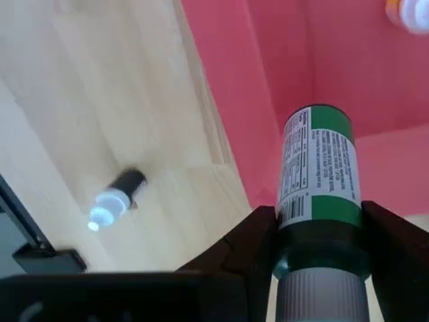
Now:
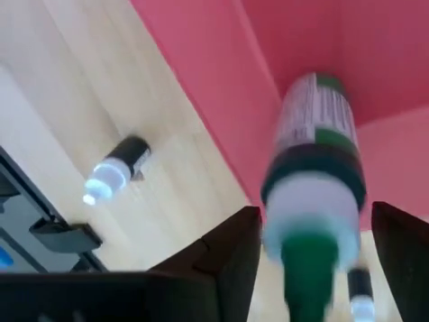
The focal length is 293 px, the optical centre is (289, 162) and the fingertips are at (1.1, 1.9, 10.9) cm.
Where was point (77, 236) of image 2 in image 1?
[62, 261]
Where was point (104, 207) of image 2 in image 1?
[94, 234]
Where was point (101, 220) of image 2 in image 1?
[88, 246]
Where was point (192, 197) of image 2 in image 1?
[181, 225]
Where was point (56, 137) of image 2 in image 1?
[57, 167]
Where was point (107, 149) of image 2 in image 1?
[107, 180]
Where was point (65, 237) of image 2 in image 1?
[49, 262]
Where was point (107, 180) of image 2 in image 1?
[110, 208]
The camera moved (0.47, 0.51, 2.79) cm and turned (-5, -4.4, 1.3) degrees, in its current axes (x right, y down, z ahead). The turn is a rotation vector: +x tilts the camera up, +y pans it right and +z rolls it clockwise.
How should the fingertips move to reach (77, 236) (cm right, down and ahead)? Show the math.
Match in image 1: (62, 261)
Lens distortion: small
Corrected for the turn = (62, 261) rotated by (5, 4.4, -1.3) degrees = (103, 233)
Shift in x = 103 - 77 = 26 px
Pixels from centre = 103 - 289 = -186 px
Depth = (focal length * move right - pixels from centre * move ahead) / shift = (293 * 0.47 - (-186) * 2.79) / 26 = (137.71 - (-518.94)) / 26 = 656.65 / 26 = 25.3 cm
Right of the camera ~ -18.6 cm
Down from the camera ~ 6.5 cm
Offset = (right, down, depth) - fingertips = (-18.6, 6.5, 25.3) - (1.1, 1.9, 10.9) = (-19.7, 4.6, 14.4) cm
Between the fingers? no
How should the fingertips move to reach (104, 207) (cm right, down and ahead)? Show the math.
Match in image 1: (94, 234)
Lens distortion: small
Corrected for the turn = (94, 234) rotated by (5, 4.4, -1.3) degrees = (129, 209)
Shift in x = 129 - 104 = 25 px
Pixels from centre = 129 - 289 = -160 px
Depth = (focal length * move right - pixels from centre * move ahead) / shift = (293 * 0.47 - (-160) * 2.79) / 25 = (137.71 - (-446.4)) / 25 = 584.11 / 25 = 23.4 cm
Right of the camera ~ -15.0 cm
Down from the camera ~ 3.7 cm
Offset = (right, down, depth) - fingertips = (-15.0, 3.7, 23.4) - (1.1, 1.9, 10.9) = (-16.1, 1.8, 12.5) cm
Between the fingers? no
